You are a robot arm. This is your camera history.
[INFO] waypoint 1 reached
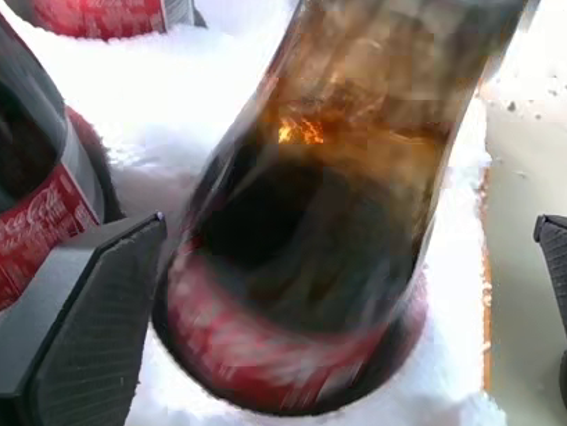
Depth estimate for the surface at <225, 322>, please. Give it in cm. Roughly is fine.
11cm.
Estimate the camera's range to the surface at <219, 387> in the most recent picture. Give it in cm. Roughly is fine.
11cm.
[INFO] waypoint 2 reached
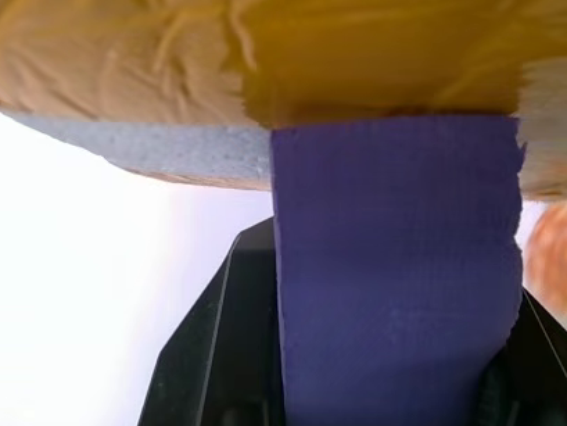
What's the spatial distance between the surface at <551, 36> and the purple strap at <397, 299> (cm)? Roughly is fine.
3cm.
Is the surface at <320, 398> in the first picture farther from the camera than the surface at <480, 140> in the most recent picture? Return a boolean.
True
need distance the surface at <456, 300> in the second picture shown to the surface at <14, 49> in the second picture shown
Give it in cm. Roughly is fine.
6cm.
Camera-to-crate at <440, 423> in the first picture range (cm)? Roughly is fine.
11cm.
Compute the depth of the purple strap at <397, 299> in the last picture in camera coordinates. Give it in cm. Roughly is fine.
6cm.
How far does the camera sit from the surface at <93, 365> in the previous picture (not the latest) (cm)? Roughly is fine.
7cm.
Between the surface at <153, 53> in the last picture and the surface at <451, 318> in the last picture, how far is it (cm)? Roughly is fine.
4cm.
